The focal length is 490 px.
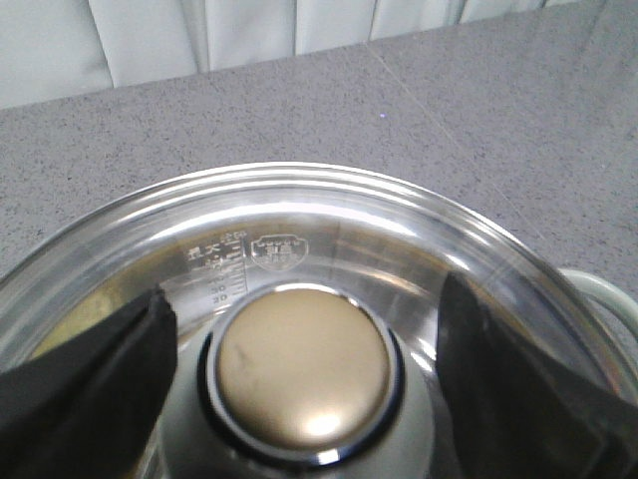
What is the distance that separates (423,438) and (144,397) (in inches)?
2.54

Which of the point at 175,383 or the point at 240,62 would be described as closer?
the point at 175,383

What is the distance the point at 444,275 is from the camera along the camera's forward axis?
209 mm

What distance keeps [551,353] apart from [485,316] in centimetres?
10.4

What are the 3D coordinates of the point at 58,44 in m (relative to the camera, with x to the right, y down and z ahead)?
(-0.224, -0.148, 0.422)

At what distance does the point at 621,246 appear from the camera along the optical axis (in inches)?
15.16

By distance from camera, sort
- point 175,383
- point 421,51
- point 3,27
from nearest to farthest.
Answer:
point 175,383, point 3,27, point 421,51

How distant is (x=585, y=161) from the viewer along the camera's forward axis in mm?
449

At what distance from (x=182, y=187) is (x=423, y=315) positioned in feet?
0.397

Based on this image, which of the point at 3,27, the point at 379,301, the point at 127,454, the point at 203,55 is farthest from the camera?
the point at 203,55

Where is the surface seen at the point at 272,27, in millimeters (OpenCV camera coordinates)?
(-49, -197, 509)

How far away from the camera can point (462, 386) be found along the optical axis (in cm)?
10.3

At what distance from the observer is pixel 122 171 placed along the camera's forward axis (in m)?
0.404

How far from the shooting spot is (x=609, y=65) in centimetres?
56.1

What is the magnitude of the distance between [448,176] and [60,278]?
0.324 metres

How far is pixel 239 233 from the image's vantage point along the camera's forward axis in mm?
219

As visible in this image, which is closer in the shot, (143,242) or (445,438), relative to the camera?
(445,438)

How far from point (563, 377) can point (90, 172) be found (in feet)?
1.309

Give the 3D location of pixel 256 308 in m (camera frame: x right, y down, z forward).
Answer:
(-0.015, 0.021, 0.115)

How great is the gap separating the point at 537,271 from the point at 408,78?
36.9 centimetres

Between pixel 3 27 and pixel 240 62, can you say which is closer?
pixel 3 27

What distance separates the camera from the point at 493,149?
45.2cm

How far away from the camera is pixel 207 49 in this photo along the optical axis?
0.492 meters
